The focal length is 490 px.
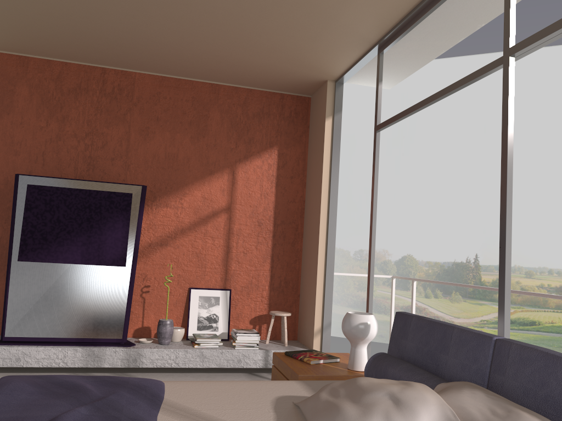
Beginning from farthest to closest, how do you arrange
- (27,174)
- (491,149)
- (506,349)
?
(491,149) → (27,174) → (506,349)

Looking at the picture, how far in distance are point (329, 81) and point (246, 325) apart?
285 cm

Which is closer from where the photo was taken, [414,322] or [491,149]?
[414,322]

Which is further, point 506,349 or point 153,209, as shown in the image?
point 153,209

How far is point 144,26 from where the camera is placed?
427 centimetres

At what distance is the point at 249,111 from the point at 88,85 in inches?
69.3

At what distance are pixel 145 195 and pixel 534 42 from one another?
371 centimetres

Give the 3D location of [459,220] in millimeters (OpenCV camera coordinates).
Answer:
(7532, 406, 20583)

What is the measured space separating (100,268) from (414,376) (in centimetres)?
346

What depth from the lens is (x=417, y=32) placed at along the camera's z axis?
4.08 metres

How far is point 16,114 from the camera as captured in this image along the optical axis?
5.02 meters

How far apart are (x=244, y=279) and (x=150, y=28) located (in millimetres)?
2767

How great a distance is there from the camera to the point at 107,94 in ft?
17.3

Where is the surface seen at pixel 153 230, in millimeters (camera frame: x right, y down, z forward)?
(-1378, 217, 5280)

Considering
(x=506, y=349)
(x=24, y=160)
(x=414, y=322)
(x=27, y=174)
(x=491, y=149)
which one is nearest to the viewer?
(x=506, y=349)

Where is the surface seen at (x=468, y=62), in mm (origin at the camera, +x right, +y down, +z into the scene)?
(8139, -6447, 21134)

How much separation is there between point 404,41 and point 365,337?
268cm

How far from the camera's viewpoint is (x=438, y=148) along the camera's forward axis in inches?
838

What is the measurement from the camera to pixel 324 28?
4.11 m

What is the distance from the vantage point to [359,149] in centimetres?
2280

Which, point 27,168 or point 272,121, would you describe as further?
point 272,121

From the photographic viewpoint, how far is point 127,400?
6.58 ft

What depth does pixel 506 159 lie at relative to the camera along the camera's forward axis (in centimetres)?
258
